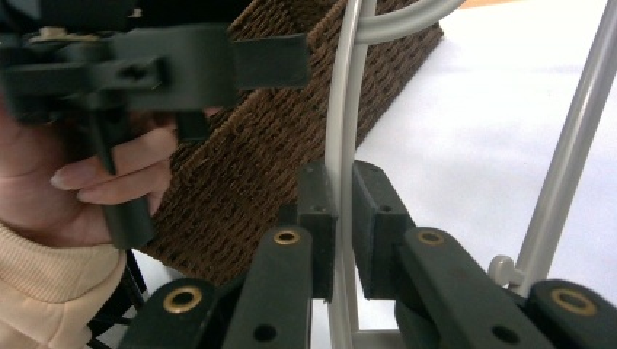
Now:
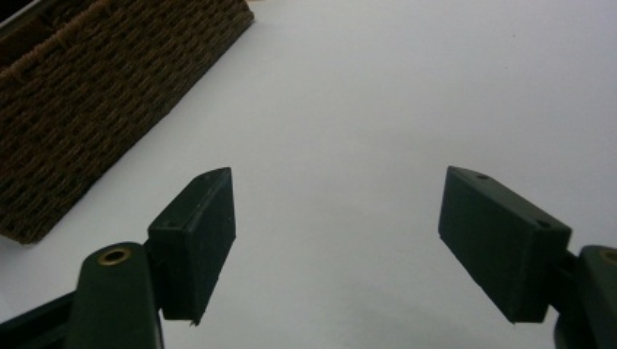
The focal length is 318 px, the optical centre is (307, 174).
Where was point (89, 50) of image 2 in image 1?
[293, 93]
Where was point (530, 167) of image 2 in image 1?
out of view
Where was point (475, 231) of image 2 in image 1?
on the gripper
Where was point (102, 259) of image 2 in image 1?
on the gripper
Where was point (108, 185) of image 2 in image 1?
hidden
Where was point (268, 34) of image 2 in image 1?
[470, 55]
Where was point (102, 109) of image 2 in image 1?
[297, 155]
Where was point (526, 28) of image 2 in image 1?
out of view
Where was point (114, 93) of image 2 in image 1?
[309, 137]
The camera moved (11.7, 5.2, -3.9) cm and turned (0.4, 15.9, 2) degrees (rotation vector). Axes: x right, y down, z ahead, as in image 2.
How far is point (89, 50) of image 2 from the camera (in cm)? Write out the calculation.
Match in image 1: (293, 93)
Lens distortion: small
With the camera's turn undone = (293, 93) rotated by (-0.4, -15.9, -2) degrees = (198, 93)
Shift in x = 198 - 89 = 109 px
Pixels from centre = 198 - 307 = -109 px
Depth = (focal length * move right - pixels from centre * move ahead) / shift = (318 * 11.7 - (-109) * (-3.9)) / 109 = (3720.6 - 425.1) / 109 = 3295.5 / 109 = 30.2 cm
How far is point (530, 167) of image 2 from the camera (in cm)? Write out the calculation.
Match in image 1: out of view, so can't triangulate
Depth by eye ~ 18.6 cm
